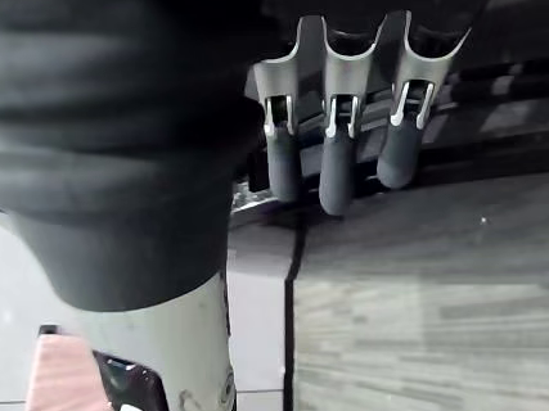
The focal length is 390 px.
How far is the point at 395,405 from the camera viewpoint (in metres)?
0.959

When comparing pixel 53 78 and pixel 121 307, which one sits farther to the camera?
pixel 121 307

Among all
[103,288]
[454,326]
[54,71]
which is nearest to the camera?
[54,71]

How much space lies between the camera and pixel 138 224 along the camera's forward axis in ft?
0.173

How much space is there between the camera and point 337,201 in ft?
0.456

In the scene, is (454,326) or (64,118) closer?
(64,118)

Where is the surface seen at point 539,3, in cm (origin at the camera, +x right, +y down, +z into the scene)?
(9.6, -7.4, 13.7)

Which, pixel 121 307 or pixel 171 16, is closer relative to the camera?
pixel 171 16

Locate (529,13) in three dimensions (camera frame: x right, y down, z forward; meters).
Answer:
(0.095, -0.072, 0.141)

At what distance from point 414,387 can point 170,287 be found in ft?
3.307

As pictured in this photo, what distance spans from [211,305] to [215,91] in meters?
0.044

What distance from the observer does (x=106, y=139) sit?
4.6cm

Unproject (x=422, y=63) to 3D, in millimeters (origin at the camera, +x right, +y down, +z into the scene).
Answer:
(39, -37, 100)

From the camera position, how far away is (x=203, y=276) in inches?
2.60

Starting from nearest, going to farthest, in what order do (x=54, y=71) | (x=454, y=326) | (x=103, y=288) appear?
(x=54, y=71), (x=103, y=288), (x=454, y=326)

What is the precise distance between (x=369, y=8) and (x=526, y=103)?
153 millimetres

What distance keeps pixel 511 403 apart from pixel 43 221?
86.7cm

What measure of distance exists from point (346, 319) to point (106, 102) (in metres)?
1.206

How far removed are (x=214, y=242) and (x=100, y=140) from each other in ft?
0.077

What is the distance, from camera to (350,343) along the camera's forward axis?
115.1 cm

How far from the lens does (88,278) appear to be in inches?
2.32

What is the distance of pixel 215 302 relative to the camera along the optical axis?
7.8 centimetres

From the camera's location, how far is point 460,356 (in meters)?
0.785
